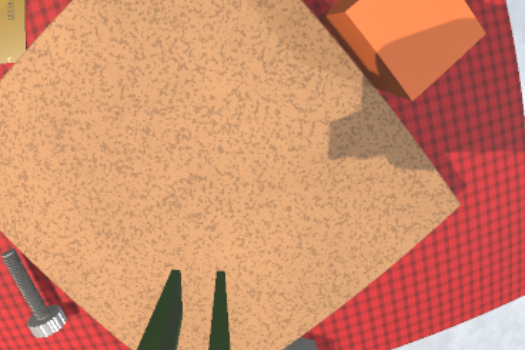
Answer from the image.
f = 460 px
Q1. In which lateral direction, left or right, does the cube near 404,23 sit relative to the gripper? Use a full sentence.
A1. The lateral correction needed for the cube near 404,23 is to the right.

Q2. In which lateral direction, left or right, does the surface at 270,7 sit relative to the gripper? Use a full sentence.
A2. The lateral correction needed for the surface at 270,7 is to the right.

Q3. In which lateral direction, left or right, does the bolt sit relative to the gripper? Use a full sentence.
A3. The lateral correction needed for the bolt is to the left.

